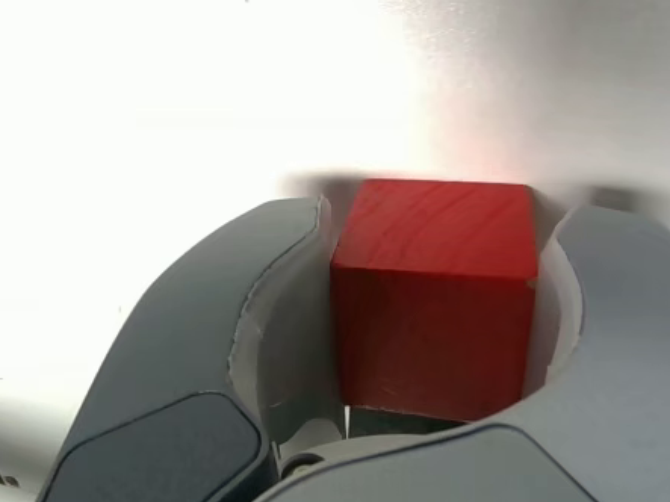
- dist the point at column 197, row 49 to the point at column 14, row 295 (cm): 12
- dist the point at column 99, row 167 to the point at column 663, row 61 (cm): 14
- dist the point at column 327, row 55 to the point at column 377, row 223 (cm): 4
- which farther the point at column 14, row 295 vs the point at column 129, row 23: point at column 14, row 295
